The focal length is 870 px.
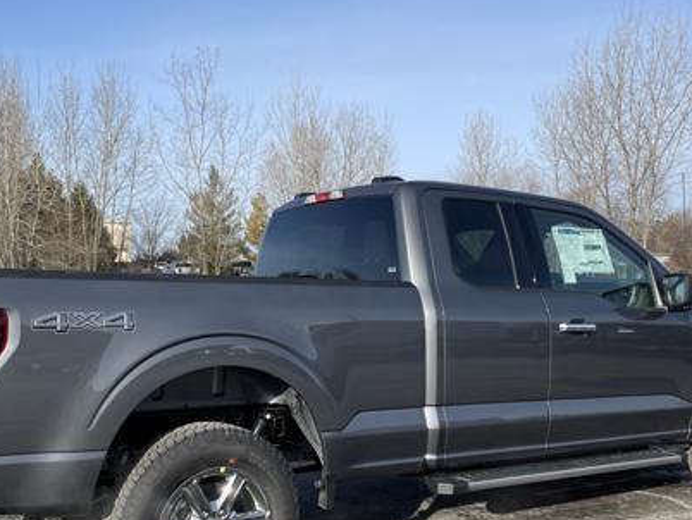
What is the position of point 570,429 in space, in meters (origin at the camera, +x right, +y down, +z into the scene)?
(1.26, 0.95, 4.82)

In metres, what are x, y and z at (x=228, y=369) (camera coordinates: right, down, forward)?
(-0.55, 0.51, 4.02)

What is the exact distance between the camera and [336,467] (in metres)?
4.05

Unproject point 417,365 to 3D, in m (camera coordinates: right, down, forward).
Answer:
(0.35, 0.52, 4.24)

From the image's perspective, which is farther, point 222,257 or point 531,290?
point 222,257

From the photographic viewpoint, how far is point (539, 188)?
80.2 feet

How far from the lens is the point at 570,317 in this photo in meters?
4.82

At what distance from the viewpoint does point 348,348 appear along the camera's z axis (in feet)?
13.3

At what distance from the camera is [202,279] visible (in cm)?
374

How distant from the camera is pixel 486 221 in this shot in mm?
4854

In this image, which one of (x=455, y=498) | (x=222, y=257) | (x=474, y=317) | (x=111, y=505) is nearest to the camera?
(x=111, y=505)

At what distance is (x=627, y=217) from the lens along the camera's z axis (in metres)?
16.7

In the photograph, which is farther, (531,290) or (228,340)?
(531,290)

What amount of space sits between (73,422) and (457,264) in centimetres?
211

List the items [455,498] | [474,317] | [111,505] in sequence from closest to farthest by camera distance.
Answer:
[111,505], [474,317], [455,498]

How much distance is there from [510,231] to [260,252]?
1639 mm

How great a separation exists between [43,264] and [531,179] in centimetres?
1438

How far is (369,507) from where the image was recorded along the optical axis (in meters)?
5.66

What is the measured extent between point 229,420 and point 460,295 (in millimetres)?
1352

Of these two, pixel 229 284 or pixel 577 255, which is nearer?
pixel 229 284

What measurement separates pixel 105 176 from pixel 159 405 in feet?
51.4

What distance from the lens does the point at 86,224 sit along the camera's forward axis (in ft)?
63.7

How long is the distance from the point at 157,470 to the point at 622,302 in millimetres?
2983
